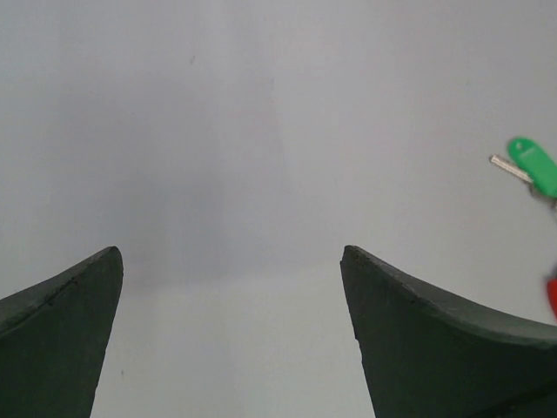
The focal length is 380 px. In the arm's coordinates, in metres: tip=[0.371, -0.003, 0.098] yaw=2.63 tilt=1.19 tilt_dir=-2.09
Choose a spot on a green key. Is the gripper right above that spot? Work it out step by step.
Green key: pixel (537, 167)
Where the gripper would land: (231, 281)
Gap right in the picture ≈ 0.211 m
Gap up in the picture ≈ 0.076 m
Picture right, in the arm's axes = (cos(yaw), sin(yaw)) = (cos(2.63), sin(2.63)) = (-0.872, 0.490)
Picture up, in the arm's axes = (-sin(yaw), cos(yaw)) = (-0.490, -0.872)
Move = gap right * picture right + gap up * picture up = 0.211 * (-0.872, 0.490) + 0.076 * (-0.490, -0.872) = (-0.221, 0.037) m
Goal = tip + move = (0.371, -0.003) + (-0.221, 0.037) = (0.150, 0.034) m
Distance to move = sqrt((-0.221)^2 + 0.037^2) = 0.224 m
Lined up (within 0.02 m)? 0.224 >= 0.02, so no
